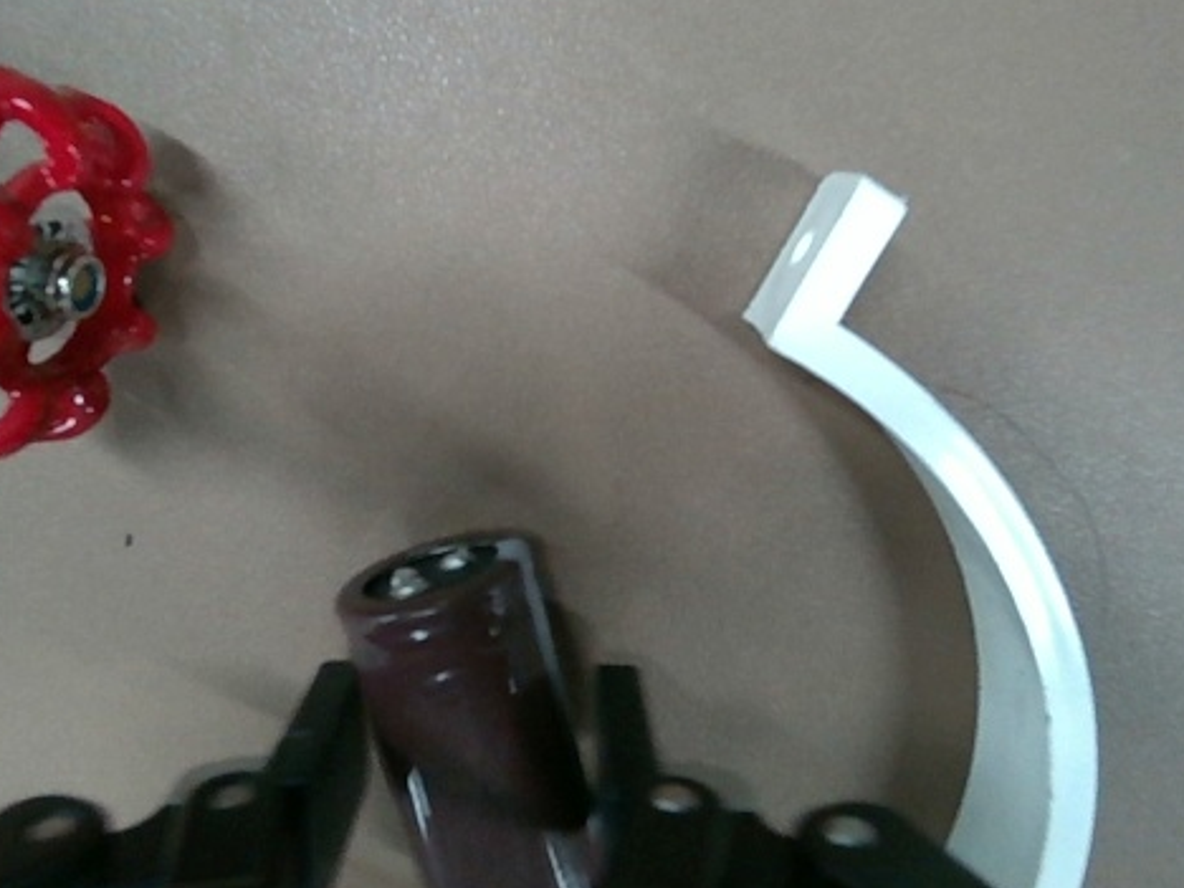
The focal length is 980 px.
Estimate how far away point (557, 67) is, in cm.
15.0
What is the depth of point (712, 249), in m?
0.15
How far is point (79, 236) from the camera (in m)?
0.13
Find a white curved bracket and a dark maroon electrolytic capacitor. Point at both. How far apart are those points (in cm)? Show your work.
White curved bracket: at (982, 550), depth: about 14.1 cm
Dark maroon electrolytic capacitor: at (459, 704), depth: about 13.5 cm
Offset across the image: about 7.8 cm
Depth offset = 14.1 - 13.5 = 0.6 cm
Straight-line distance = sqrt(offset across the image^2 + depth offset^2) = sqrt(7.8^2 + 0.6^2) = 7.8 cm
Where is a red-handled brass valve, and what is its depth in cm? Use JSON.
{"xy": [11, 259], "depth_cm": 11.4}
